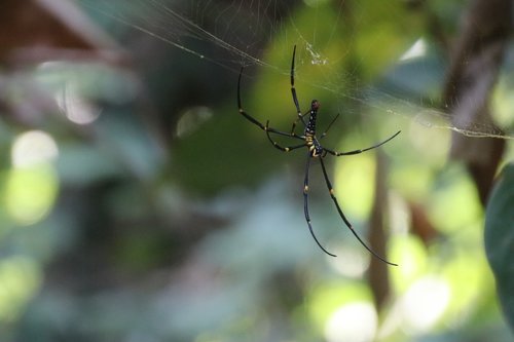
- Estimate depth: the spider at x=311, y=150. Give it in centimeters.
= 70.8
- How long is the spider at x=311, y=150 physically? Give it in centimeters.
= 14.5
